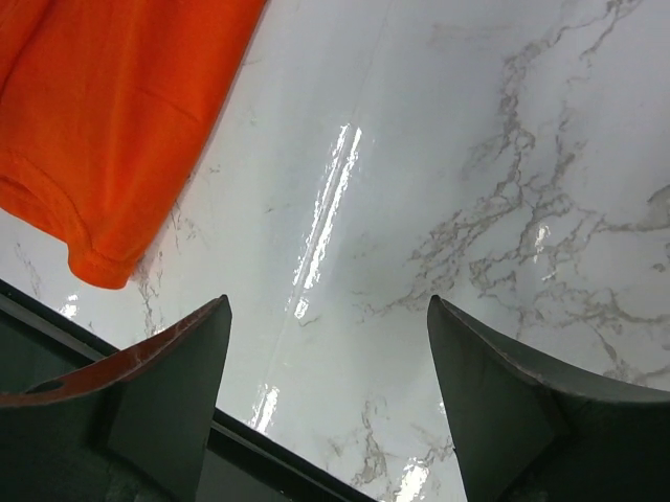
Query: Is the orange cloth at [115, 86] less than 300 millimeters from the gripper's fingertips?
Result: yes
